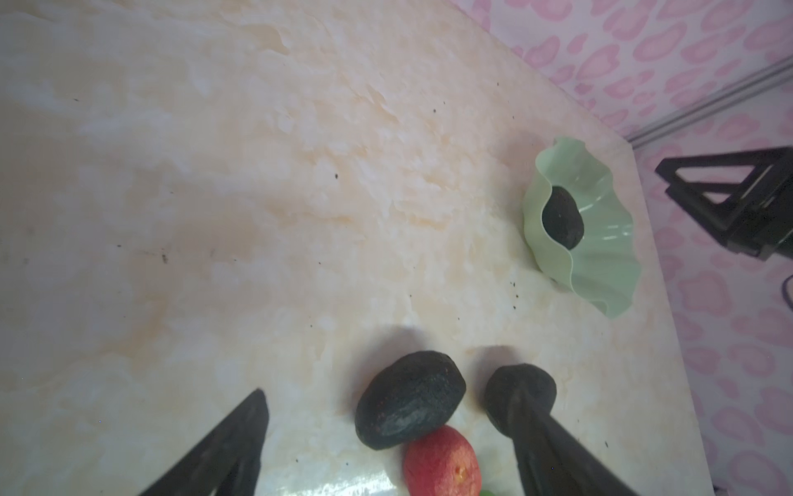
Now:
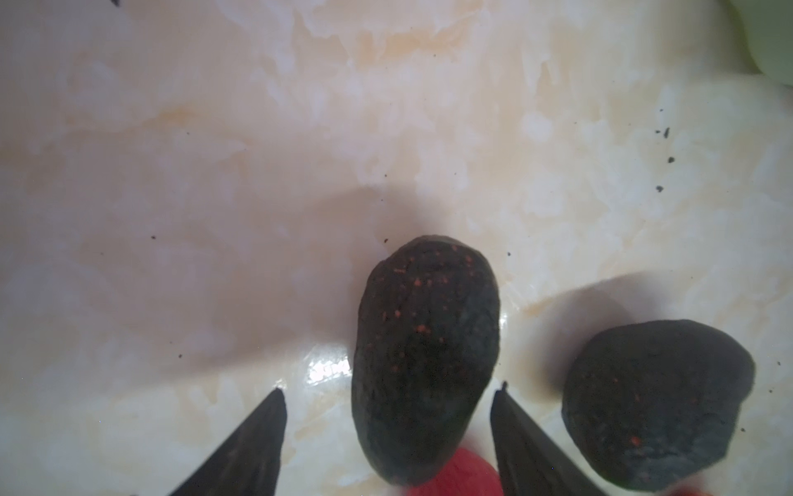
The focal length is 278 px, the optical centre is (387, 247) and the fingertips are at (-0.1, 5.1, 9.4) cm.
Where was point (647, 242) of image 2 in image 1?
[512, 331]
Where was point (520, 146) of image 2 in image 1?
[462, 273]
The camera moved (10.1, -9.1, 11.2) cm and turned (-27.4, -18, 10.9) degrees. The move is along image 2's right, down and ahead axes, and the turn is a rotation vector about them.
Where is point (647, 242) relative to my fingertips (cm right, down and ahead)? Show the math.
In image 1: (512, 331)
Lens distortion: small, but non-square pixels can throw off triangulation
Depth ≈ 15.5 cm
Right of the camera = (x - centre x) × depth / focal length = (647 - 387) × 15.5 / 278 = 14.5 cm
Down from the camera = (y - centre y) × depth / focal length = (242 - 247) × 15.5 / 278 = -0.3 cm
Offset = (right, down, depth) - fingertips = (14.5, -0.3, 15.5) - (-0.1, 5.1, 9.4) = (14.6, -5.4, 6.1) cm
Is that point where the fingertips would close? no
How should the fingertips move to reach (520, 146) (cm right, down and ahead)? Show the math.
In image 1: (462, 273)
Lens distortion: small
With the camera's turn undone = (462, 273) rotated by (27.4, 18, -10.9) degrees = (573, 97)
Disparity in x = 573 - 520 = 53 px
Pixels from centre = 573 - 387 = 186 px
Depth = (focal length × move right - pixels from centre × move ahead) / disparity = (278 × 10.1 - 186 × 11.2) / 53 = (2807.8 - 2083.2) / 53 = 724.6 / 53 = 13.7 cm
Right of the camera ≈ 6.6 cm
Down from the camera ≈ -4.7 cm
Offset = (right, down, depth) - fingertips = (6.6, -4.7, 13.7) - (-0.1, 5.1, 9.4) = (6.7, -9.8, 4.3) cm
Is that point where the fingertips would close? no
